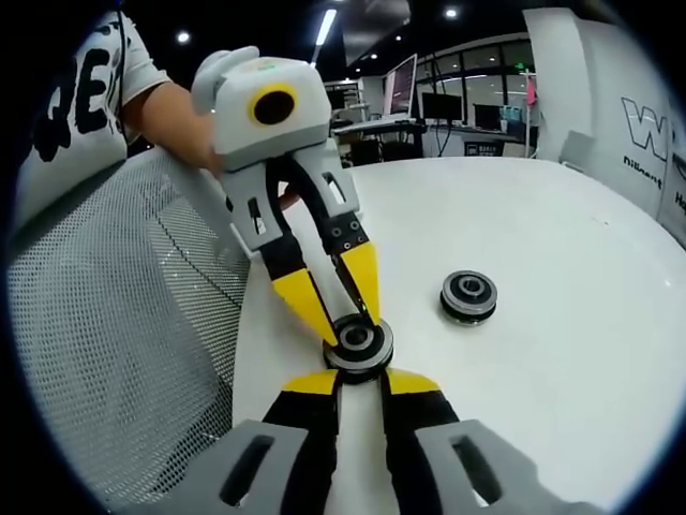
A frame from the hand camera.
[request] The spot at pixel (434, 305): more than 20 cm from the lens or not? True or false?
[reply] false
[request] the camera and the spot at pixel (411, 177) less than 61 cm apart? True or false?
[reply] true
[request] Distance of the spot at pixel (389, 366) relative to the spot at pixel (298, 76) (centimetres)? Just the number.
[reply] 16.4
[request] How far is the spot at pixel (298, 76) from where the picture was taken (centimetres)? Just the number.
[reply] 7.7
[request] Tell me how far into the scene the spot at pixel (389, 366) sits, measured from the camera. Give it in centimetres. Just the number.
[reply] 12.6
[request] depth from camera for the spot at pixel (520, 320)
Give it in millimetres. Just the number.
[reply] 131
